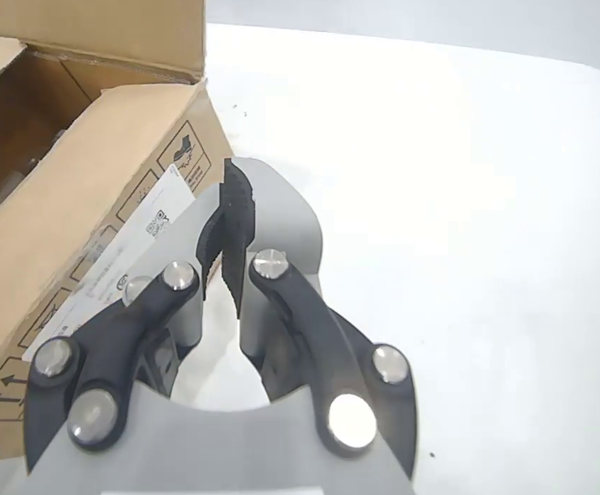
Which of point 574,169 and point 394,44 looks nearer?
point 574,169

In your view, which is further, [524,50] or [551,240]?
[524,50]

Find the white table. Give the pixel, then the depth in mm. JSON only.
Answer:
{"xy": [429, 144], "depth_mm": 338}

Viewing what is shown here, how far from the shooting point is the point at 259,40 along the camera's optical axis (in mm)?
422

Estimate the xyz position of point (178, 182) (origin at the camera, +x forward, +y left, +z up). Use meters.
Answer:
(0.205, 0.078, 0.040)

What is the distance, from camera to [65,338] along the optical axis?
2.69 inches

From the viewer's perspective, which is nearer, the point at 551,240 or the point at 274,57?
the point at 551,240

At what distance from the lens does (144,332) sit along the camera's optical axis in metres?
0.072

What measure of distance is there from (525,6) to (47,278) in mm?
1735

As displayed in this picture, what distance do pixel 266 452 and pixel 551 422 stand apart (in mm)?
267

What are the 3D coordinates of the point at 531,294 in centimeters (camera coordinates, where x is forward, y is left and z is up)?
(28.4, -16.6, -3.3)

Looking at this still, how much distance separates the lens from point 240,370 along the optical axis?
0.281 m

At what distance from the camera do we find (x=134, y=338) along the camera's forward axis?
0.070 metres

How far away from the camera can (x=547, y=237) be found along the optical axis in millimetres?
298

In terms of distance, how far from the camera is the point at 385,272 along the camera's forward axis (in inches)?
11.81

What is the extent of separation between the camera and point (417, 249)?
304 mm

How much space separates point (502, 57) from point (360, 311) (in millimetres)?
310

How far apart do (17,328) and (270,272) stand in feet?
0.449
